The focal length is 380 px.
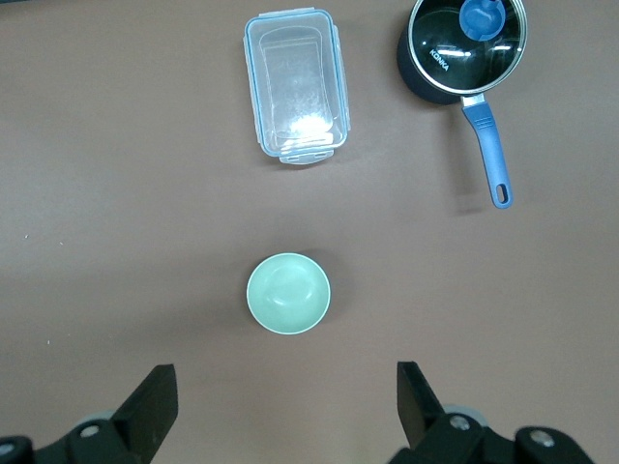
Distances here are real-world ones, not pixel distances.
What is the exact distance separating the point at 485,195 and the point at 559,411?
16.57 inches

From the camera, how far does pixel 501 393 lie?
0.670 metres

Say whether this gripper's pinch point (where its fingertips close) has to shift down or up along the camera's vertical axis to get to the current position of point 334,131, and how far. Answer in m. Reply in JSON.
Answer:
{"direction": "up", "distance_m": 0.217}

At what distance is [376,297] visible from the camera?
65.2 cm

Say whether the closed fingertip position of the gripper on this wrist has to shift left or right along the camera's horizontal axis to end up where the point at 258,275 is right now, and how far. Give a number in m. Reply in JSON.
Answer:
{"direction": "left", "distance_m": 0.078}

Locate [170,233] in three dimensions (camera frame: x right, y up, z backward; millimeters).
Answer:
(-239, 0, -633)

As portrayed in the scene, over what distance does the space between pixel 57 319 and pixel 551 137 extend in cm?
90.3

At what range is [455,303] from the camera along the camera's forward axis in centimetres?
65.3

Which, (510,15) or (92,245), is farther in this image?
(92,245)

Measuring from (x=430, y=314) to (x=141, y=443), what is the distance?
0.602 meters

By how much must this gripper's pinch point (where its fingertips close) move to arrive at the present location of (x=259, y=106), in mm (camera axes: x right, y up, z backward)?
(-69, 253, -405)

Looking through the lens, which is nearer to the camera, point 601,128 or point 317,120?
point 317,120

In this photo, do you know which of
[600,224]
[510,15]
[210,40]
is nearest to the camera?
[510,15]

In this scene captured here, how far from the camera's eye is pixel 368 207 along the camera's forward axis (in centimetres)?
63.7

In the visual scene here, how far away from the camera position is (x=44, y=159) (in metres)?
0.616

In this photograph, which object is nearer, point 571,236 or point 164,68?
point 164,68

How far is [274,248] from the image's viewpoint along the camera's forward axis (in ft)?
2.106

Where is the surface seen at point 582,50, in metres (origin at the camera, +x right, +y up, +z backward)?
(0.448, 0.303, -0.614)

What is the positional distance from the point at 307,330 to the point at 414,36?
0.499 meters

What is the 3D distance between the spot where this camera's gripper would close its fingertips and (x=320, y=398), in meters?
0.554

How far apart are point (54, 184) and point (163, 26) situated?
0.317 metres

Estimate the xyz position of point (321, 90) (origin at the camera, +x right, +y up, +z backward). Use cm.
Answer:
(1.5, 22.3, -58.1)

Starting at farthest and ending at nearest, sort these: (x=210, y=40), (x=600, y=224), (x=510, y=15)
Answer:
(x=600, y=224) > (x=210, y=40) > (x=510, y=15)

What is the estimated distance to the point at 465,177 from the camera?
0.632 meters

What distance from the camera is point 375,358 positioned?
660 mm

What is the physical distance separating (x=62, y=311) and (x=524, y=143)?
2.765ft

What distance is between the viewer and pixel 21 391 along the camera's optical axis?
2.134 ft
